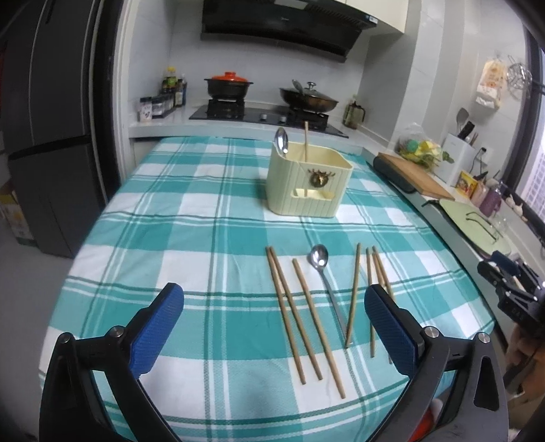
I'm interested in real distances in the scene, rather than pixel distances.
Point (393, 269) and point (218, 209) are 375 millimetres apart.
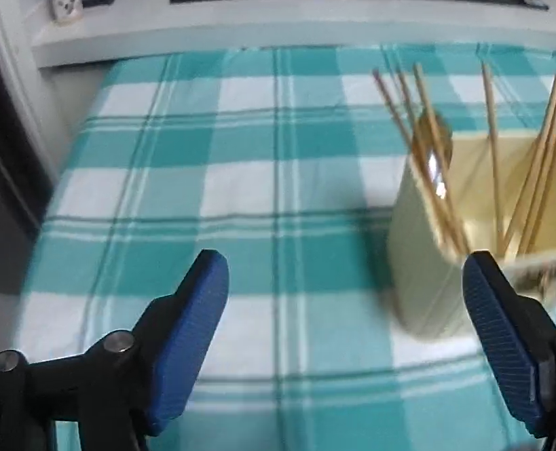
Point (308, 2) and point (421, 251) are 526 millimetres apart.
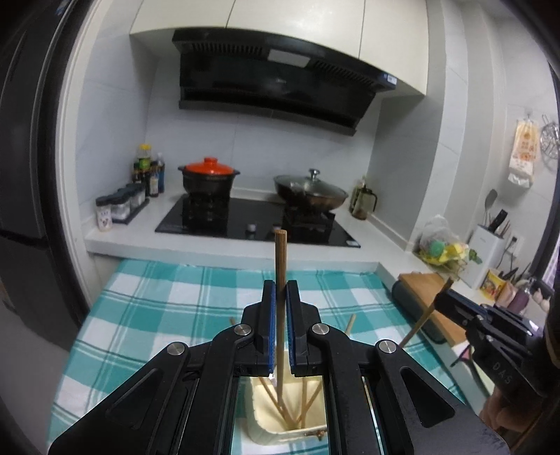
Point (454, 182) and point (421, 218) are 273 millimetres apart.
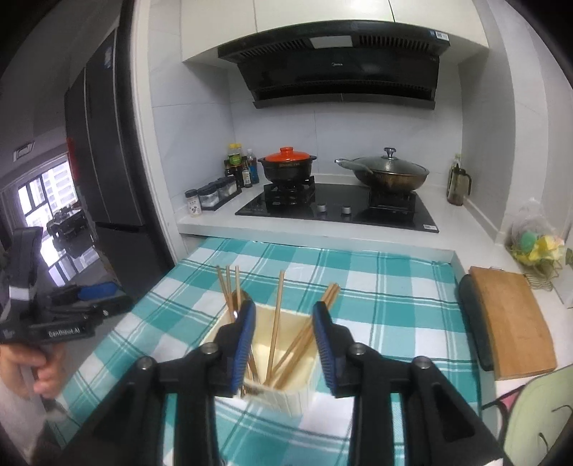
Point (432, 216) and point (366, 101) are 606 millimetres apart.
